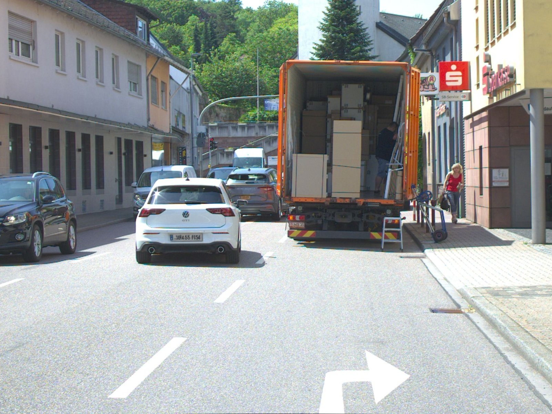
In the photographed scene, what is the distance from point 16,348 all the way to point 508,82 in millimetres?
18056

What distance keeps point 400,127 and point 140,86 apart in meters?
22.1

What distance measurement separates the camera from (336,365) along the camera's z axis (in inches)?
392

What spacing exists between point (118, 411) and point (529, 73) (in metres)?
18.0

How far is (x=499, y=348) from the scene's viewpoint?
10.9m

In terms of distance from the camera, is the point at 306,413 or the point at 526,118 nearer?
the point at 306,413

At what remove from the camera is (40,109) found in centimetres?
3203

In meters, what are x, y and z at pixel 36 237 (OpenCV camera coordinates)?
(-4.25, 0.55, 20.95)

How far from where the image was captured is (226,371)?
374 inches

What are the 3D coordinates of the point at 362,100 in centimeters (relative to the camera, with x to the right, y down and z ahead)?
(213, -262, 2918)

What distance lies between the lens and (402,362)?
992cm

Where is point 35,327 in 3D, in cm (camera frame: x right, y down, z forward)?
(-241, 120, 1184)

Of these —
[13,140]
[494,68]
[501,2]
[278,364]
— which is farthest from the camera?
[13,140]

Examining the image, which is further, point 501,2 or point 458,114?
point 458,114

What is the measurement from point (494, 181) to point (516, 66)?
519 centimetres

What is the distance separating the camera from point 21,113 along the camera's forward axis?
34.1 m

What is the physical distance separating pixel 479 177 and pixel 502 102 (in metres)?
5.79

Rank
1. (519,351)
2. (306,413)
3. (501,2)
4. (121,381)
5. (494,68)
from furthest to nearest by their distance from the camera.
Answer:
(494,68) > (501,2) > (519,351) > (121,381) > (306,413)

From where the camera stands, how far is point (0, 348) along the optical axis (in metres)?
10.4

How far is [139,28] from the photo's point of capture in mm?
53224

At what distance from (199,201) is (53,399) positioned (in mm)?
10942

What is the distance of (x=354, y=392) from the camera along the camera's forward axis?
8.59 metres

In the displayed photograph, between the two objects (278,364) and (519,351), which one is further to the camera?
(519,351)
